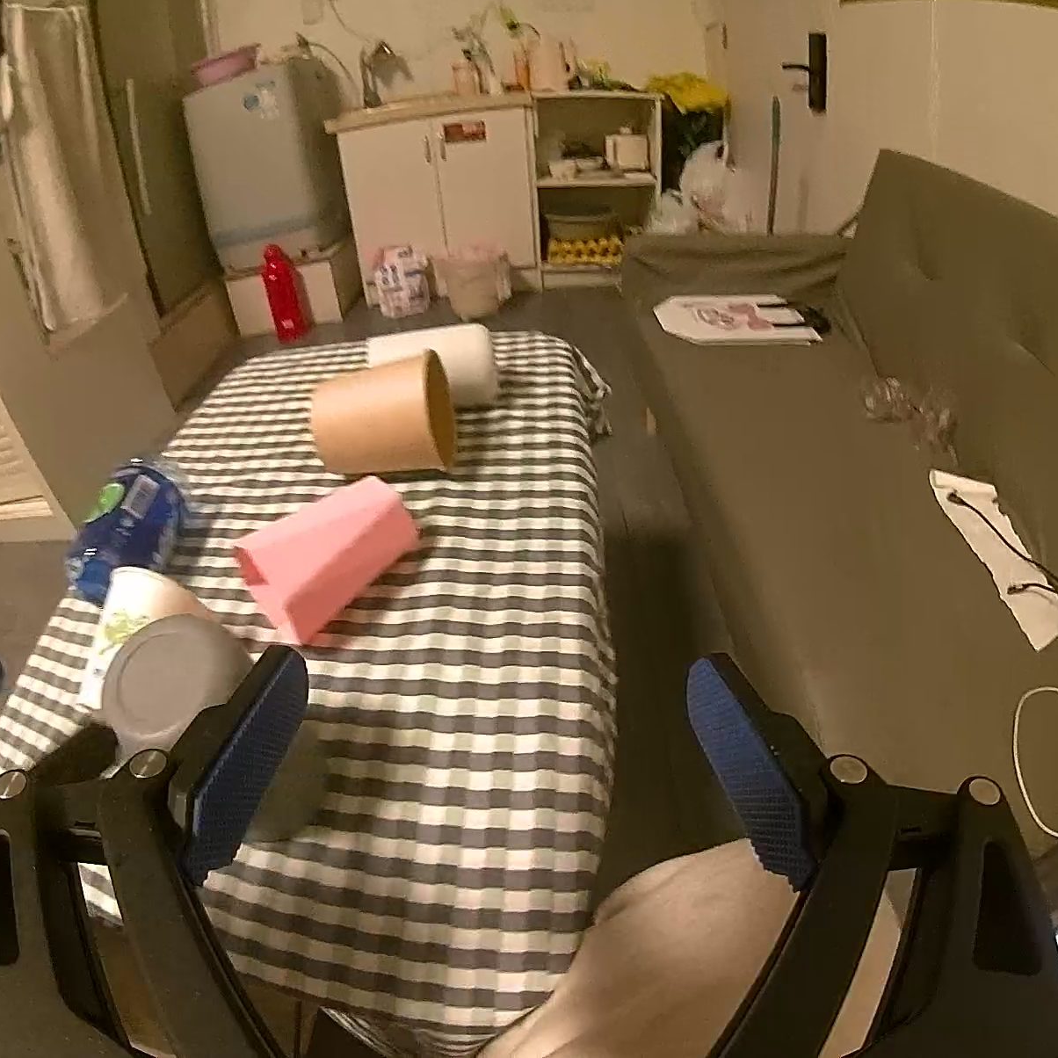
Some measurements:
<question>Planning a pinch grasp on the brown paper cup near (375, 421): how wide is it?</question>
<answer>About 2.9 inches.</answer>
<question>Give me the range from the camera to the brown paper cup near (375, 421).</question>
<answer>Estimated at 13.7 inches.</answer>
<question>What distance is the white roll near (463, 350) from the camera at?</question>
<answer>I'd estimate 16.4 inches.</answer>
